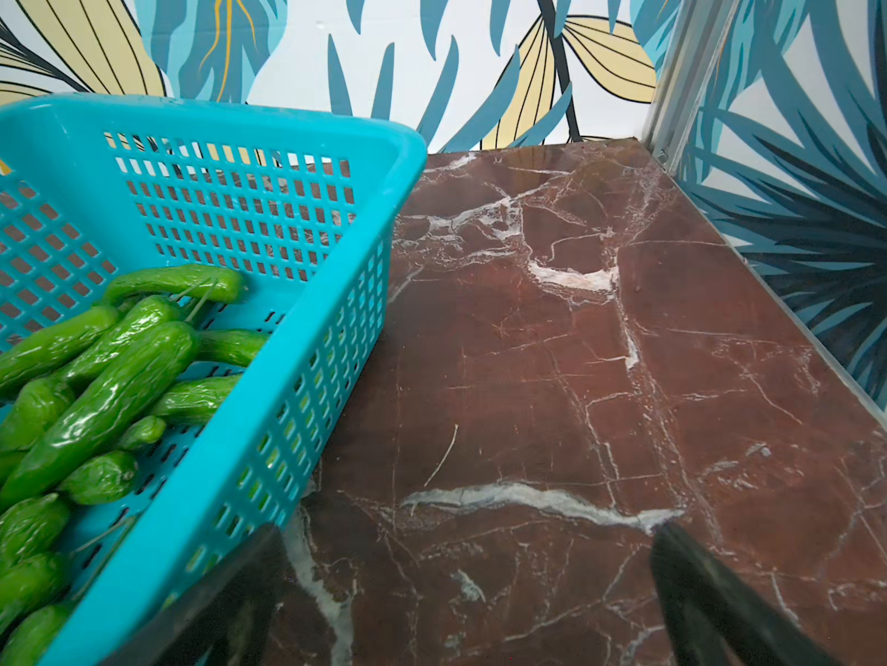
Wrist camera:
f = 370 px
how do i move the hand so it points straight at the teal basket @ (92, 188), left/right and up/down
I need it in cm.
In the plane at right angles to the fingers, the tool must move to align with the teal basket by 24.6 cm to the left and 5.5 cm up.
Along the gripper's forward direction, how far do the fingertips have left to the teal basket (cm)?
Ignoring sideways offset, the teal basket is ahead of the fingertips along the gripper's pointing direction by 19.0 cm.
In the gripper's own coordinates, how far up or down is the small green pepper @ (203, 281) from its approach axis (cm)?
From the hand camera's perspective, the small green pepper @ (203, 281) is offset from the gripper centerline by 0.6 cm up.
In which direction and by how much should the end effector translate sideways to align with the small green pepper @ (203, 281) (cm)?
The lateral offset of the small green pepper @ (203, 281) from the gripper fingertips is 17.0 cm to the left.
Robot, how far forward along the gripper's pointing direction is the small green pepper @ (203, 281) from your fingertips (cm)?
Projected onto the approach axis, the distance from the fingertips to the small green pepper @ (203, 281) comes to 16.2 cm.
